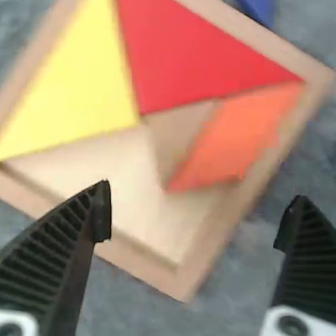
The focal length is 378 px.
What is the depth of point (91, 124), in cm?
16.5
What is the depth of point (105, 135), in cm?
17.0
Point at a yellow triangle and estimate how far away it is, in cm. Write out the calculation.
Position in the image: (69, 84)
Edge pixels: (41, 65), (136, 124)
Span in pixels = √((136 - 41)² + (124 - 65)²) = 112 px
Physical span ≈ 4.9 cm
Depth = focal length × physical span / span in pixels = 378 × 4.9 / 112 = 16.5 cm
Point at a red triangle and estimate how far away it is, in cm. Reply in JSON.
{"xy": [186, 43], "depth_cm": 16.1}
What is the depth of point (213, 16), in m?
0.160
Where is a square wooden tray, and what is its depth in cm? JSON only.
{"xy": [37, 60], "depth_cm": 16.7}
